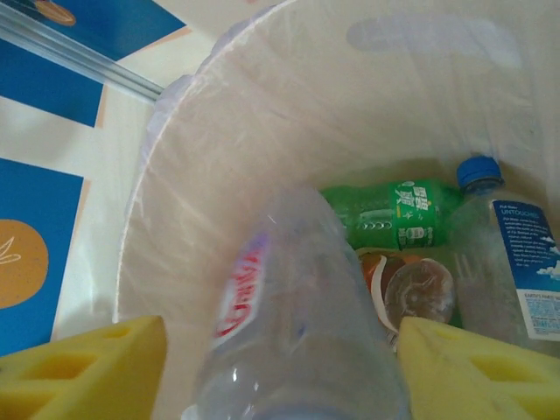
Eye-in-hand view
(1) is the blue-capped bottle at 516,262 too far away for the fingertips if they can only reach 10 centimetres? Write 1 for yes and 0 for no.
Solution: 1
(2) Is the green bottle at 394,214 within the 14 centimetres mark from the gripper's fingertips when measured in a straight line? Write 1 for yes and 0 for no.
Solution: 0
